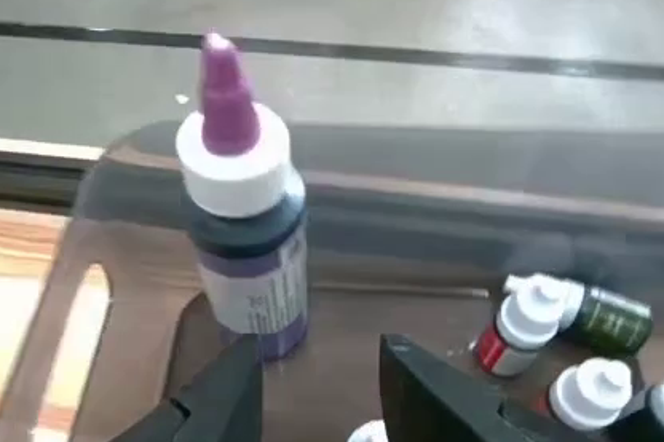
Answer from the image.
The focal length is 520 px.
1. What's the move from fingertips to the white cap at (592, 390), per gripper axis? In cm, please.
Right: 8.1 centimeters / down: 3.0 centimeters / forward: 3.0 centimeters.
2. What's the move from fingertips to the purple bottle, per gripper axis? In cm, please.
Left: 1.9 centimeters / up: 3.3 centimeters / forward: 2.3 centimeters.
